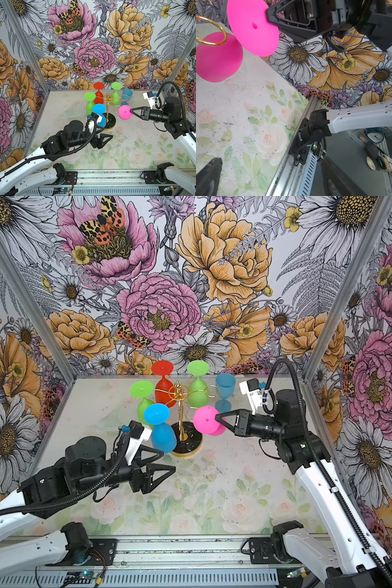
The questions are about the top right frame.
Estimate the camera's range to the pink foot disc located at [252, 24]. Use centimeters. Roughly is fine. 15 cm.
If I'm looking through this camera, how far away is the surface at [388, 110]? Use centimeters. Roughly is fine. 38 cm.
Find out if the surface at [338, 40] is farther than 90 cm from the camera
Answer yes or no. No.
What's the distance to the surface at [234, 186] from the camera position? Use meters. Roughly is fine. 0.31 m.
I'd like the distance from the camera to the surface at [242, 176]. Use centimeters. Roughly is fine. 33 cm.
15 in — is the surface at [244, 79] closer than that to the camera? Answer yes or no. No.
